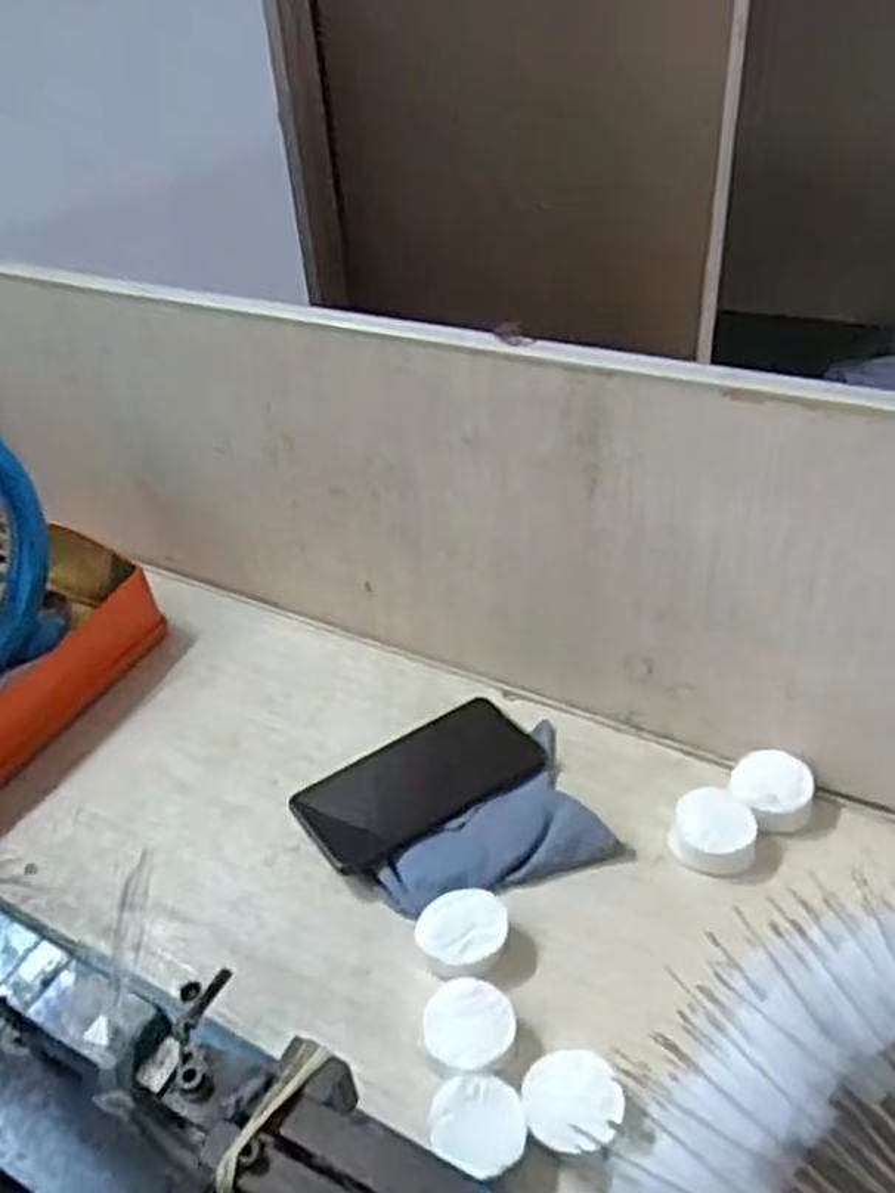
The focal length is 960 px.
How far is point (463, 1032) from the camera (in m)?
0.491
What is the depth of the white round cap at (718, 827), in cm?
58.4
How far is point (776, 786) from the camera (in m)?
0.590
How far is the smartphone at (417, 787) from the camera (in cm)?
62.5
